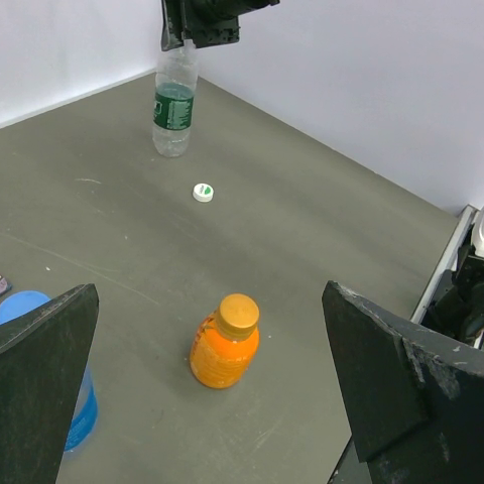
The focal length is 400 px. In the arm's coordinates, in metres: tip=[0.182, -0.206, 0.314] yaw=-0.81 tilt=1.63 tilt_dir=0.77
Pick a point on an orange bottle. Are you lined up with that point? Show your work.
Orange bottle: pixel (223, 344)
Going straight down, the gripper lands at: (160, 482)
Offset right in the picture ≈ 0.045 m
Offset up in the picture ≈ 0.099 m
Picture right, in the arm's axes = (cos(yaw), sin(yaw)) = (cos(-0.81), sin(-0.81)) = (0.689, -0.724)
Picture up, in the arm's axes = (-sin(yaw), cos(yaw)) = (0.724, 0.689)
Move = offset right · picture right + offset up · picture up = 0.045 · (0.689, -0.724) + 0.099 · (0.724, 0.689) = (0.103, 0.036) m
New position = tip + move = (0.182, -0.206) + (0.103, 0.036) = (0.285, -0.170) m
Distance to move = √(0.103² + 0.036²) = 0.109 m
Lined up (within 0.02 m)? 0.109 ≥ 0.02, so no
